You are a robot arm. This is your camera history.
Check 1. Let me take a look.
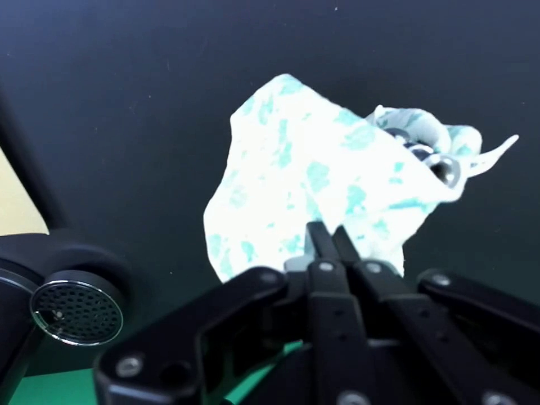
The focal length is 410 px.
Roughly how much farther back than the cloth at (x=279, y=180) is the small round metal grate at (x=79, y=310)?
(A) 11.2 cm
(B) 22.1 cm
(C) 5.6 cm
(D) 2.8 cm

B

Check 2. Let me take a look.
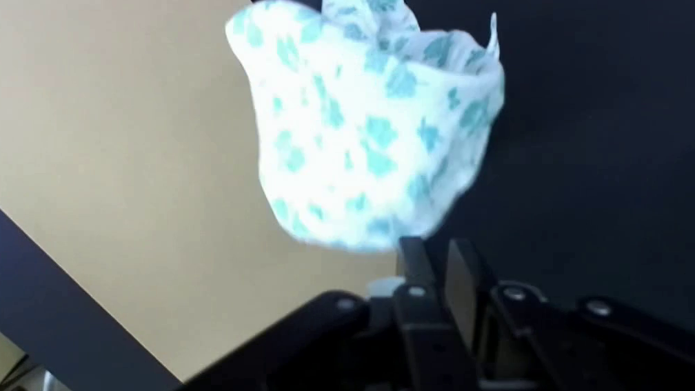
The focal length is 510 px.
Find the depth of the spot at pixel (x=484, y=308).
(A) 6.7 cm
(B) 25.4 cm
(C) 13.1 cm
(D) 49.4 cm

C

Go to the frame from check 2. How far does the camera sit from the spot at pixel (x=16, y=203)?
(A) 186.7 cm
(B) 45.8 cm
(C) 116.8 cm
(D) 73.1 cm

B

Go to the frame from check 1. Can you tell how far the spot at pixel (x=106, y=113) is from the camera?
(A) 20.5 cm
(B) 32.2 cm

B

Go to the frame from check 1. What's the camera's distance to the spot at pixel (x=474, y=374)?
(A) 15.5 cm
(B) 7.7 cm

B

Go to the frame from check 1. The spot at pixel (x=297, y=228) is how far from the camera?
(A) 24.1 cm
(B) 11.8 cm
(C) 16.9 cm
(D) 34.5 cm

C

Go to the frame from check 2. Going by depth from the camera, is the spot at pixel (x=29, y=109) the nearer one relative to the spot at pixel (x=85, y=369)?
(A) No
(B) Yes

B

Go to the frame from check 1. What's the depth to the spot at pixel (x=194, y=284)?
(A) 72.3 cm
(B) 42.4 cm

B

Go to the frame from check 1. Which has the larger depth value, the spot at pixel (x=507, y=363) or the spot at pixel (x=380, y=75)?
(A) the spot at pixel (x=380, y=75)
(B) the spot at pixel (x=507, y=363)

A

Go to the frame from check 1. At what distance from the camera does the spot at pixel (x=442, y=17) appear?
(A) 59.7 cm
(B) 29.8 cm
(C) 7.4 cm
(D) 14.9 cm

B

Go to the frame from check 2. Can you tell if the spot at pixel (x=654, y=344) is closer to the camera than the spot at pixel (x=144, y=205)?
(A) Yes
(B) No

A

